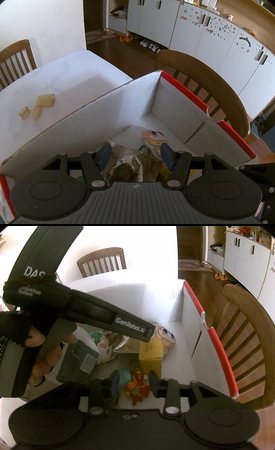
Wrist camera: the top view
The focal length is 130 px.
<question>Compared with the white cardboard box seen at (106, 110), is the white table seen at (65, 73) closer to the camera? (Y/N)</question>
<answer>N.</answer>
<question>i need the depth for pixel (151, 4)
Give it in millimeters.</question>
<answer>1434 millimeters.</answer>
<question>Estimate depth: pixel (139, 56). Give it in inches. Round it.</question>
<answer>75 inches.</answer>
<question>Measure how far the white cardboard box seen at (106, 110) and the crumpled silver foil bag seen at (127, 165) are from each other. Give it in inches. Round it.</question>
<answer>3 inches.</answer>
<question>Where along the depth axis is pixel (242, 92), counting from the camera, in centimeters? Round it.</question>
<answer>125 centimeters.</answer>
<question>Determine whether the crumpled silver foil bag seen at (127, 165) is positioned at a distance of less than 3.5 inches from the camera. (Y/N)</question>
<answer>N.</answer>
